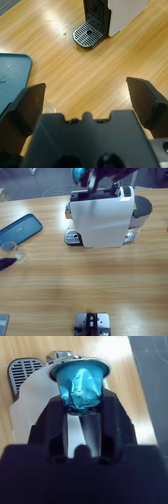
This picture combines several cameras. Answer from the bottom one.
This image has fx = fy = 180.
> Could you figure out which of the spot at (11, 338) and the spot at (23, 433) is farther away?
spot at (11, 338)
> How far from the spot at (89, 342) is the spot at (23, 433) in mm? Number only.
325
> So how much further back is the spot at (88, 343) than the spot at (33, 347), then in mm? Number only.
84
